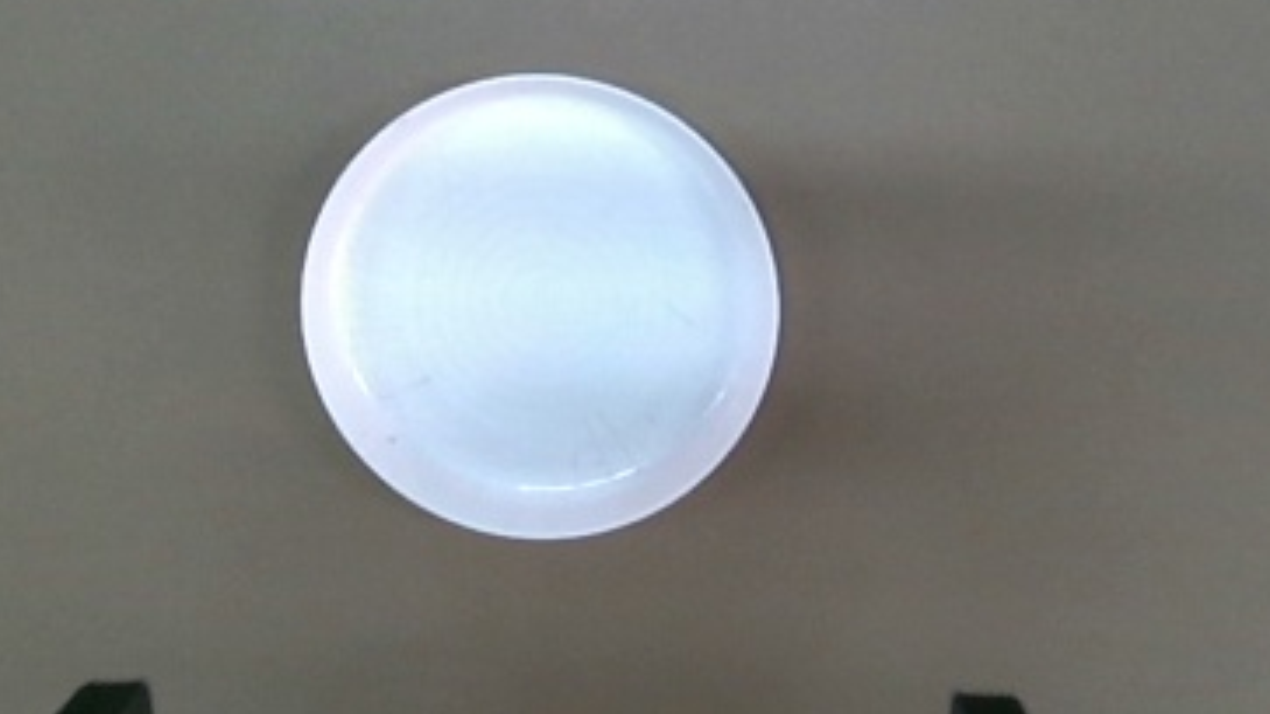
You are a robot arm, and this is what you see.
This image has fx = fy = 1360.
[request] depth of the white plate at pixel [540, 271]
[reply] 0.536 m from the camera.
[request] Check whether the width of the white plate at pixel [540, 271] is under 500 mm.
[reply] Yes.
